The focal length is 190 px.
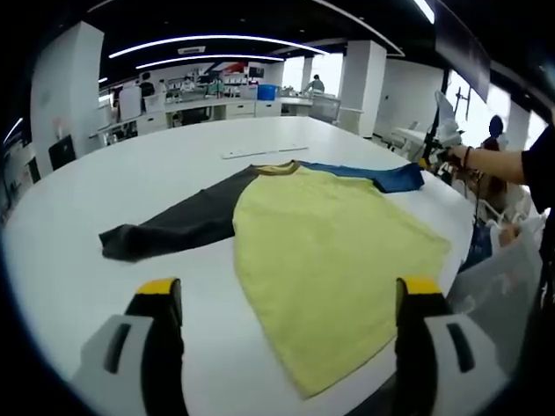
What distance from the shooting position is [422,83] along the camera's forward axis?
2.673m

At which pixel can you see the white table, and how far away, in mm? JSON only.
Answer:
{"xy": [156, 172], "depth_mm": 427}

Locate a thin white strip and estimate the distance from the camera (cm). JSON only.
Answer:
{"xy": [261, 152], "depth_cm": 55.2}

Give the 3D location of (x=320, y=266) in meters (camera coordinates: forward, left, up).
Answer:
(0.233, -0.056, -0.077)

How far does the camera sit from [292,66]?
526.4 centimetres

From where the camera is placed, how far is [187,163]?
475 mm

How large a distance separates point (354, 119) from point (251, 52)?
4.562 meters

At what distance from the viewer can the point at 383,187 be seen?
40.7 centimetres

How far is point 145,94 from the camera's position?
2.663 meters

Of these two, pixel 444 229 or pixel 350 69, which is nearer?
pixel 444 229

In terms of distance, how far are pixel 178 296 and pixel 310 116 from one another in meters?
3.012

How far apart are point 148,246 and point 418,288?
307 millimetres

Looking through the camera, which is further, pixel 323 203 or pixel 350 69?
pixel 350 69

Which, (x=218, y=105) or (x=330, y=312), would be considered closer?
(x=330, y=312)

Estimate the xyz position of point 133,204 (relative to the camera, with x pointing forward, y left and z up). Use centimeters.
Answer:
(31.3, 31.3, 0.5)

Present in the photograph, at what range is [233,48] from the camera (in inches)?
171.80

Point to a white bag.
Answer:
(503, 287)

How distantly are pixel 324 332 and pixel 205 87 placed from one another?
19.968ft

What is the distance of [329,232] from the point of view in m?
0.284

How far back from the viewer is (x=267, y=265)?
23.0 cm
